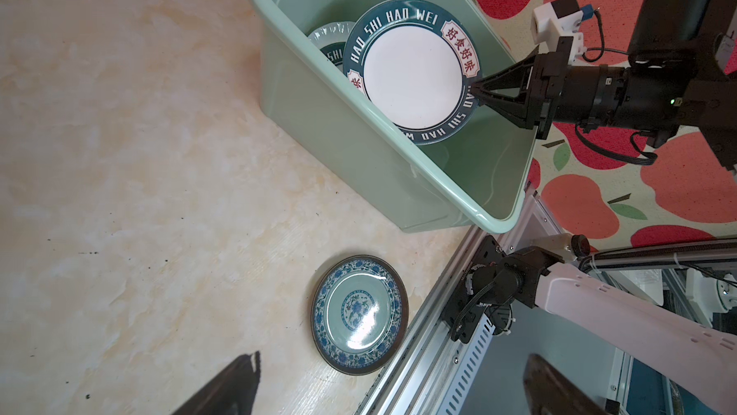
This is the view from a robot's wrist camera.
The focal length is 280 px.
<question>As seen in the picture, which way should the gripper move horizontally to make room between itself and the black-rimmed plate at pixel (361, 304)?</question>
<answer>right</answer>
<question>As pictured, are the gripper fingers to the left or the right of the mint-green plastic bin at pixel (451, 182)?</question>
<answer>left</answer>
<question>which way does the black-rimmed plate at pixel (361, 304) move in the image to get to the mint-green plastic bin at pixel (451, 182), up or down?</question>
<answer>up</answer>
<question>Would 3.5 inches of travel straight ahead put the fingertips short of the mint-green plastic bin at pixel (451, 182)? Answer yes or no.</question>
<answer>yes</answer>
